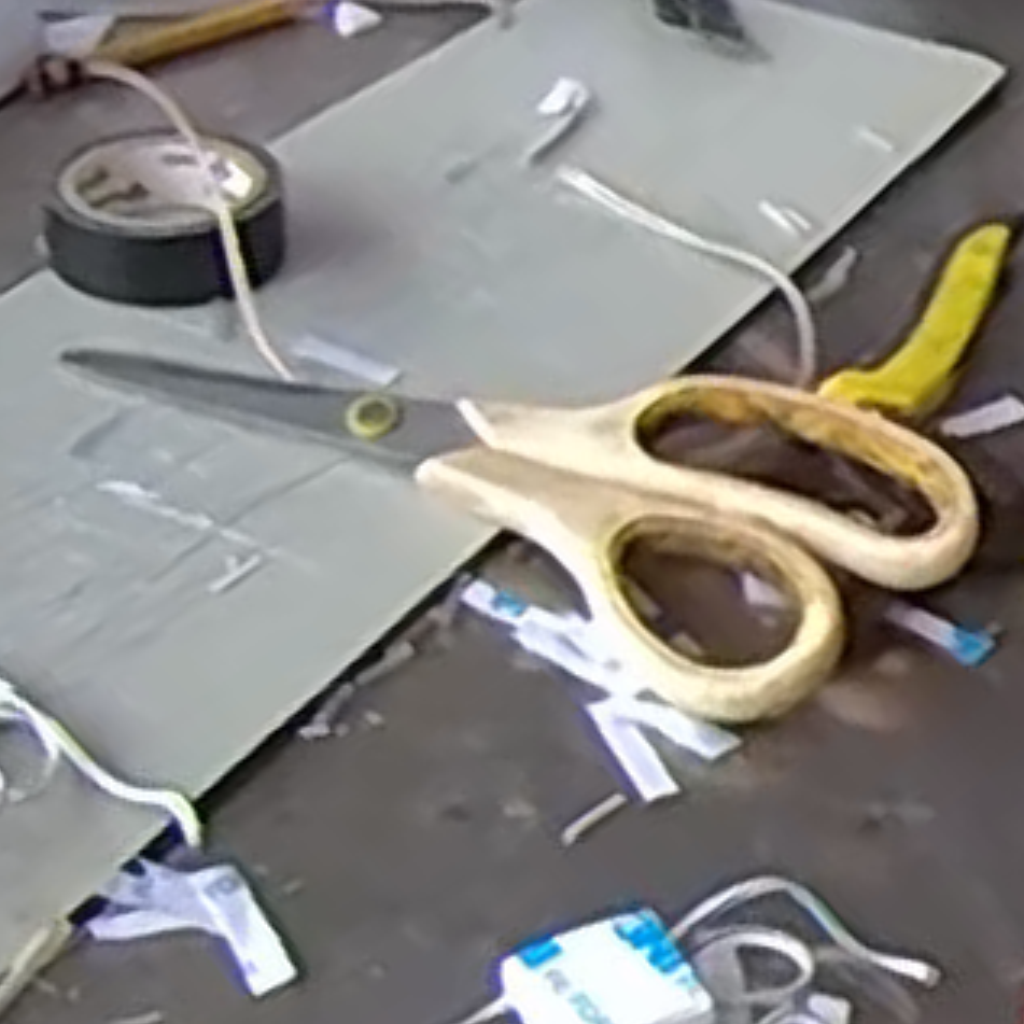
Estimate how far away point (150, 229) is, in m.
0.497
